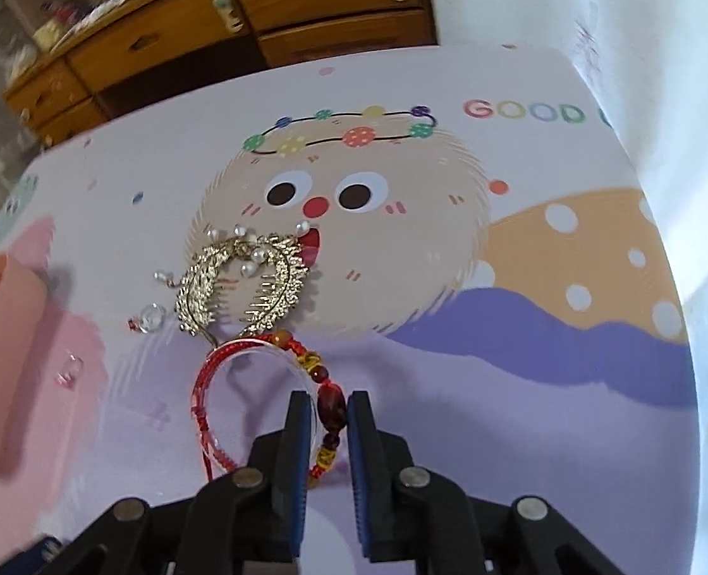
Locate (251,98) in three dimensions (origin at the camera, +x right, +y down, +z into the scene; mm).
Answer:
(-83, -158, 287)

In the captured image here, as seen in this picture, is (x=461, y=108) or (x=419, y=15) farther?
(x=419, y=15)

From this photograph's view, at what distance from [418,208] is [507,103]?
0.364 feet

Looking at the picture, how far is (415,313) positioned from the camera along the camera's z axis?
165 mm

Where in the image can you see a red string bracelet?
(263, 391)

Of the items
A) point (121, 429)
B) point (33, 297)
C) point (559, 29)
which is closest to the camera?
point (121, 429)

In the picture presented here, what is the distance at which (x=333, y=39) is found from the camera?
64.4 centimetres

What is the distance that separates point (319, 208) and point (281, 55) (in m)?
0.655

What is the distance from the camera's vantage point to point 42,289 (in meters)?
0.228

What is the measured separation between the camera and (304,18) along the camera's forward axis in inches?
23.79

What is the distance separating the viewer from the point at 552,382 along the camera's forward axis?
0.450 feet

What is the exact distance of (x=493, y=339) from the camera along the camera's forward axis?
0.152 m

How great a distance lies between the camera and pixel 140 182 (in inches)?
10.56

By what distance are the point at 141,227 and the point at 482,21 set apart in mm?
350

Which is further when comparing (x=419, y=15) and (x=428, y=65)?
(x=419, y=15)

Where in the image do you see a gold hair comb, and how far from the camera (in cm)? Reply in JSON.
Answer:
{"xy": [241, 280], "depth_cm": 19.3}

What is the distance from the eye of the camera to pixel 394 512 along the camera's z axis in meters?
0.070

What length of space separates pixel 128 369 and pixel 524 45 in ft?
1.230

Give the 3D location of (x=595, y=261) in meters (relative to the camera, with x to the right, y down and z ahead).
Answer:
(0.114, -0.013, 0.157)
